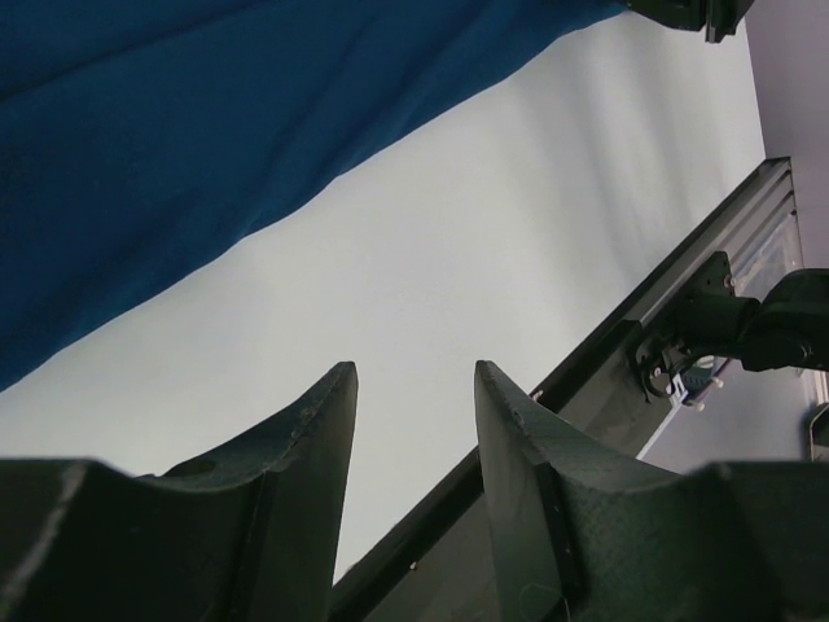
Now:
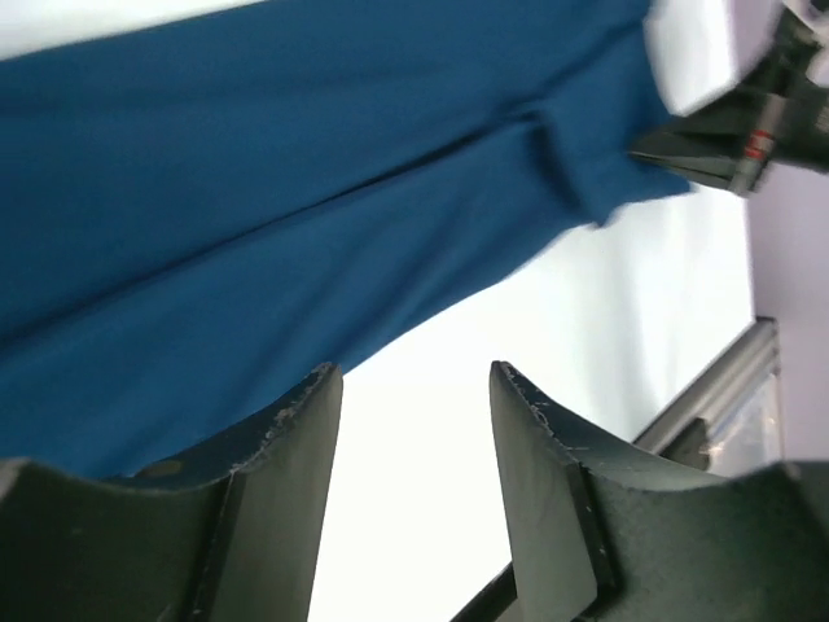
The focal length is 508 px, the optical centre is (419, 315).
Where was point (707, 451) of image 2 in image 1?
[731, 285]
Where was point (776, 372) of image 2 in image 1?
[794, 213]
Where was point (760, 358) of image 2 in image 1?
[777, 198]
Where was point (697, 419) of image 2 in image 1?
[717, 252]
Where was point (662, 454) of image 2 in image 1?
[685, 285]
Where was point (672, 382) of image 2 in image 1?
[688, 215]
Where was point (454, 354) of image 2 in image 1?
[466, 163]
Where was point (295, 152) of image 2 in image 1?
out of view
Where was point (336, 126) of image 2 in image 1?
out of view
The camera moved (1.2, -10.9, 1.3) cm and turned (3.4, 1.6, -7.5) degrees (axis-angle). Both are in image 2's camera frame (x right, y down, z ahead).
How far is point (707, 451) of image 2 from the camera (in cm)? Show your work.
Match in image 1: (731, 285)
Lens distortion: small
Without the rotation = (731, 285) rotated by (-3.4, -1.6, 7.5) degrees = (711, 355)
Parallax in y = 355 - 451 = -96 px
Pixels from centre = 355 - 315 = 40 px
Depth = (focal length × move down - pixels from centre × move ahead) / parallax = (508 × (-10.9) - 40 × 1.3) / (-96) = (-5537.2 - 52) / (-96) = -5589.2 / (-96) = 58.2 cm
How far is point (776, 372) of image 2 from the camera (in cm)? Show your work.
Match in image 1: (794, 213)
Lens distortion: small
Without the rotation = (794, 213) rotated by (-3.4, -1.6, 7.5) degrees = (778, 293)
Parallax in y = 293 - 372 = -79 px
Pixels from centre = 293 - 315 = -22 px
Depth = (focal length × move down - pixels from centre × move ahead) / parallax = (508 × (-10.9) - (-22) × 1.3) / (-79) = (-5537.2 - (-28.6)) / (-79) = -5508.6 / (-79) = 69.7 cm
